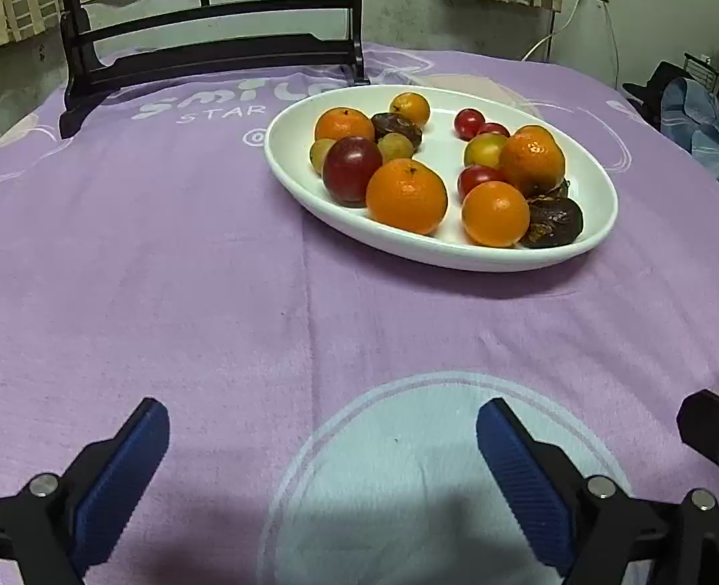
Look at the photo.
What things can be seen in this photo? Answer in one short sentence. A white oval dish of mixed fruit, a black stand, a patterned purple cloth, some cables and the gripper's two fingers are in view.
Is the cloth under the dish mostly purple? Yes, it's mostly purple.
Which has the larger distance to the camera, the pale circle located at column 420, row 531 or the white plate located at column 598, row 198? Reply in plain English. The white plate is the more distant one.
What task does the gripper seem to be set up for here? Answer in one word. Grasping
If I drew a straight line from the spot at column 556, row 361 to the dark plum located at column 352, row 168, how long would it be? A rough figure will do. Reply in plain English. Best guess: 153 mm.
